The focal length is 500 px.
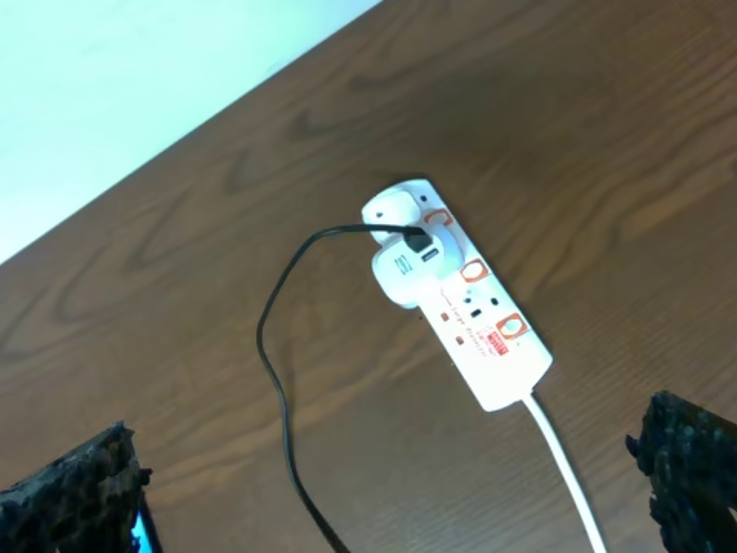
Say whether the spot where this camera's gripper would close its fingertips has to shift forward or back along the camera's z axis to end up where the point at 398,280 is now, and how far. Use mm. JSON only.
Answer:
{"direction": "forward", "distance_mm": 293}

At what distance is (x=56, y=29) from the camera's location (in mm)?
407

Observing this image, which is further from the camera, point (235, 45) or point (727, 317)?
point (235, 45)

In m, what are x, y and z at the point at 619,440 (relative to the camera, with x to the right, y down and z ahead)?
(0.187, 0.122, 0.368)

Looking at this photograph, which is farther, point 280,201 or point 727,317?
point 280,201

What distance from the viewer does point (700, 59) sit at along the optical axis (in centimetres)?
42.2

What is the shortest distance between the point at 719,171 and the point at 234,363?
450 mm

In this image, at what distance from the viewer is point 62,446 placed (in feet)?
1.662

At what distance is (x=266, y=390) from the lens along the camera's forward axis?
1.504ft

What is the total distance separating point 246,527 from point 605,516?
291 mm

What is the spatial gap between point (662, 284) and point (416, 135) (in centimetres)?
25.1

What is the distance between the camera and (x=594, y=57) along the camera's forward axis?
449mm

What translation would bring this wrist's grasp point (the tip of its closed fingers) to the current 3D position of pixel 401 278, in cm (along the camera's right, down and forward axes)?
(2.5, -3.3, 29.2)

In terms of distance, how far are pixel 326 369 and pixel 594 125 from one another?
0.321 m

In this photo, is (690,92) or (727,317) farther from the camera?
(690,92)

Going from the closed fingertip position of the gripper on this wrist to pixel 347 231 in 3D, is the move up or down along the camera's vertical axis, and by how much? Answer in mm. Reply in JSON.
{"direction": "up", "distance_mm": 77}

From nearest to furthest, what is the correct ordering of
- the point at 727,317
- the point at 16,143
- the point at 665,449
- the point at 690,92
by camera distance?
1. the point at 665,449
2. the point at 727,317
3. the point at 690,92
4. the point at 16,143

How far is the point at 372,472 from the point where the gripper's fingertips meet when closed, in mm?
343

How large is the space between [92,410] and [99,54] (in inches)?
13.54

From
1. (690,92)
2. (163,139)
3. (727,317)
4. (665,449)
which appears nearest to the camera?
(665,449)

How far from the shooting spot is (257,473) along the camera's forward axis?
441 mm

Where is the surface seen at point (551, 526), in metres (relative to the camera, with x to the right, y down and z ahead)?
(0.136, 0.185, 0.366)

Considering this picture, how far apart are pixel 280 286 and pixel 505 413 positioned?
23.4 cm

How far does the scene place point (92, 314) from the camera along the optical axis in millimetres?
538

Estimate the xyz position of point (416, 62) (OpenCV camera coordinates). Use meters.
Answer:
(0.049, -0.217, 0.503)

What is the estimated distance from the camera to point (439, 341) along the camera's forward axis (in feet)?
1.393

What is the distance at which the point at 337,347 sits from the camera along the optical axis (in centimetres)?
44.9
